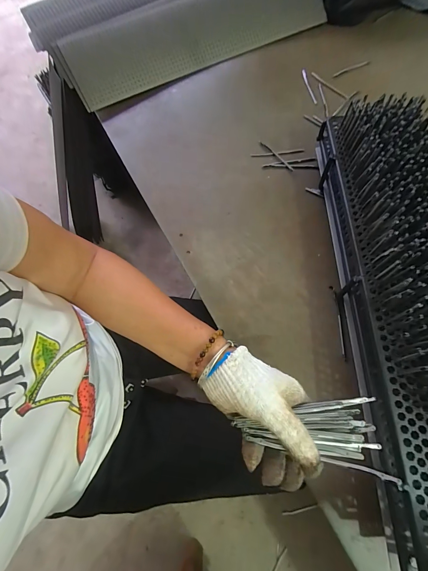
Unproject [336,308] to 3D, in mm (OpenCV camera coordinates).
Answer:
(187, 35, 438)

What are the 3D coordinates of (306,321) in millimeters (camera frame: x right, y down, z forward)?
(139, 54, 430)

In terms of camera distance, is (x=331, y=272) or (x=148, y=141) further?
(x=148, y=141)

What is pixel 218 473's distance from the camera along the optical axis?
0.412m

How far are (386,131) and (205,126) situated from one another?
365 millimetres

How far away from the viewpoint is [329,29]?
0.723 metres

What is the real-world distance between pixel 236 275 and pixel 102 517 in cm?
83.6

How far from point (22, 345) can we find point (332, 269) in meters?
0.420

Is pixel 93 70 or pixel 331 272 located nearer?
pixel 331 272

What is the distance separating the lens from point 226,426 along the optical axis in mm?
438

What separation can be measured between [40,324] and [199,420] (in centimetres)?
28.5

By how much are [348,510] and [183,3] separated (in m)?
1.042

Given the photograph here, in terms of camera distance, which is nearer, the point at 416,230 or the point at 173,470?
the point at 416,230

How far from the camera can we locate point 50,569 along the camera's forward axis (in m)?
0.771

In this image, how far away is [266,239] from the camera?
0.493 meters

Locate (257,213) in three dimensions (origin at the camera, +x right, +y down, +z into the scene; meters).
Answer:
(0.079, -0.131, 0.518)

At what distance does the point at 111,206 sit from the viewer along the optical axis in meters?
1.227

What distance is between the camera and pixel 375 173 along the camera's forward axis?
1.257ft

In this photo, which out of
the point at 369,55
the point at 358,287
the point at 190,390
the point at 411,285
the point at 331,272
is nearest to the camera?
the point at 411,285

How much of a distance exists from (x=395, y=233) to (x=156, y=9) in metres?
0.727

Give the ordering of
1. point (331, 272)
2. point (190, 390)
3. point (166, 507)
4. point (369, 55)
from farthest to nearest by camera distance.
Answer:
point (166, 507)
point (369, 55)
point (190, 390)
point (331, 272)

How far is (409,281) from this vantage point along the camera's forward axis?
0.314 meters

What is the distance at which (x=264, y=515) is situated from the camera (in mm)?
786
